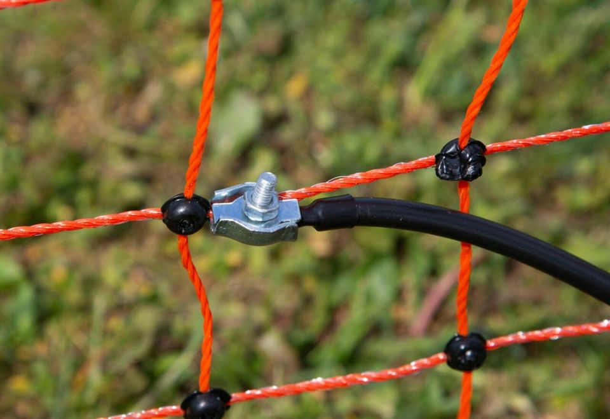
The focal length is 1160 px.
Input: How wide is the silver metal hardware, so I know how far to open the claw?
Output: Around 18 millimeters.
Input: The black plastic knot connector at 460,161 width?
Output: Around 11 millimeters.
